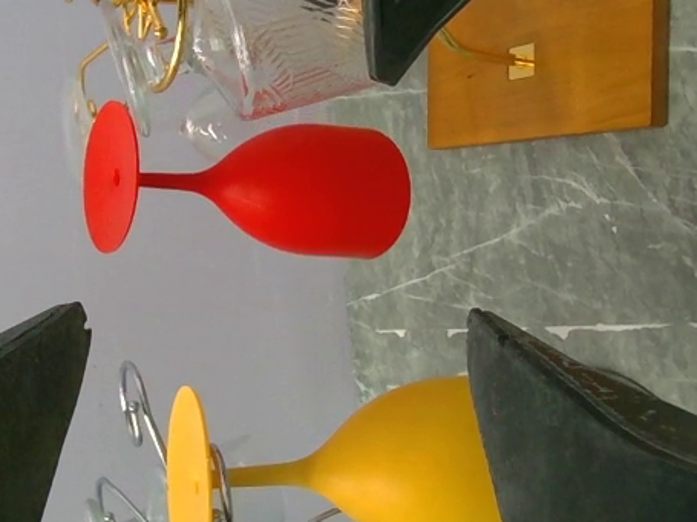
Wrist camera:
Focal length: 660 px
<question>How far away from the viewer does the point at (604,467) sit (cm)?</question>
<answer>8.5 cm</answer>
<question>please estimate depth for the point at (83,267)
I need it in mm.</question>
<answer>610 mm</answer>
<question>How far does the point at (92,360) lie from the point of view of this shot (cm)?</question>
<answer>60.8 cm</answer>
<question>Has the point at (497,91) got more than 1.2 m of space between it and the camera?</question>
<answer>nope</answer>
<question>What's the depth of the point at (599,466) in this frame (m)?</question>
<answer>0.087 m</answer>
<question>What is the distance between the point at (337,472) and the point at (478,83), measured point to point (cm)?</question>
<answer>37.8 cm</answer>
